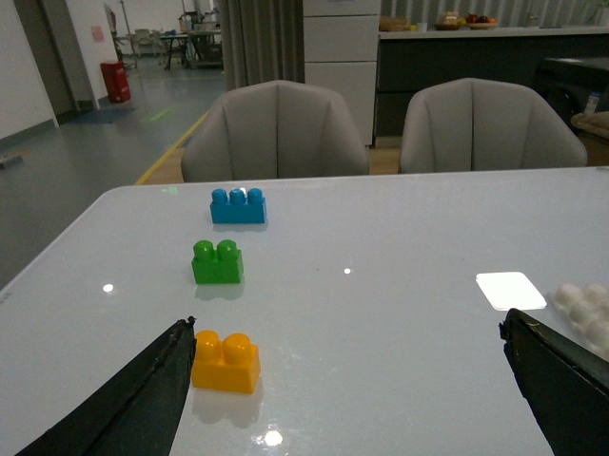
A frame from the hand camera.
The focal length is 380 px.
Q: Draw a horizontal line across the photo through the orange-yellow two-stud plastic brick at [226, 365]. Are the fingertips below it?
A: no
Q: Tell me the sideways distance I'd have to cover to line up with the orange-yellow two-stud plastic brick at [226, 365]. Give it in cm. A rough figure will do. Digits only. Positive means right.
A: -8
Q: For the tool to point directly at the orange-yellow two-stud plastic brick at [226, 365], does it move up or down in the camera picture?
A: down
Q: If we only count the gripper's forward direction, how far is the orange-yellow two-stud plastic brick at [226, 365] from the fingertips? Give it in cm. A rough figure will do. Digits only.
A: 18
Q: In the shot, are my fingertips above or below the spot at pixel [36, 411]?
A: above
